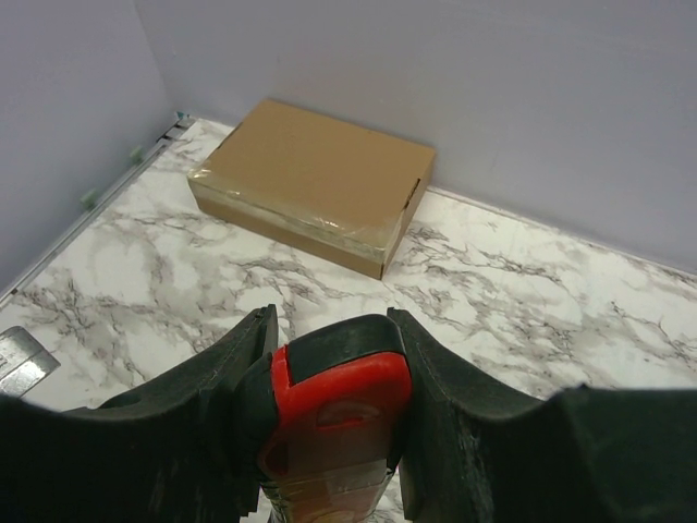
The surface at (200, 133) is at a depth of 0.66 metres.
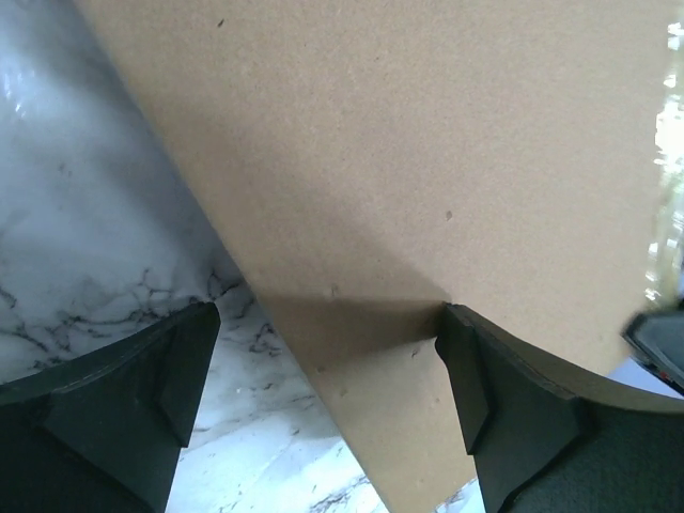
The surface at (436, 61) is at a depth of 0.12 metres.
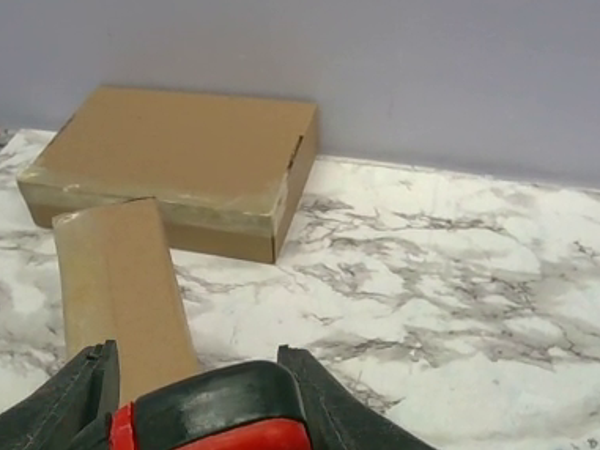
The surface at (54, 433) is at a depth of 0.09 metres.
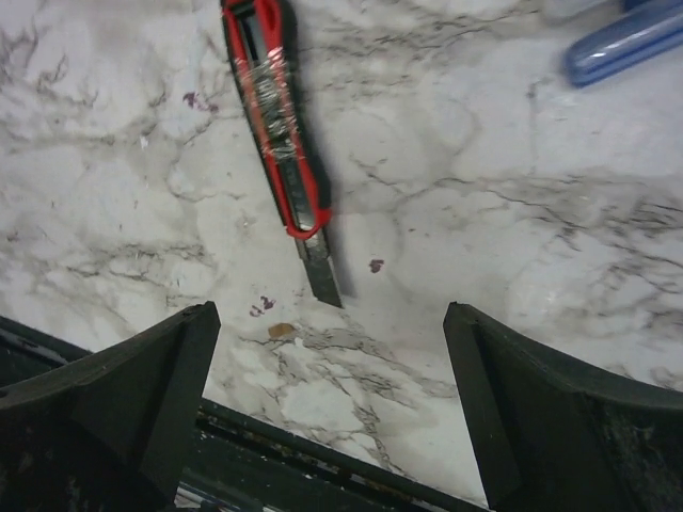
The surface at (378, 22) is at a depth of 0.21 metres.
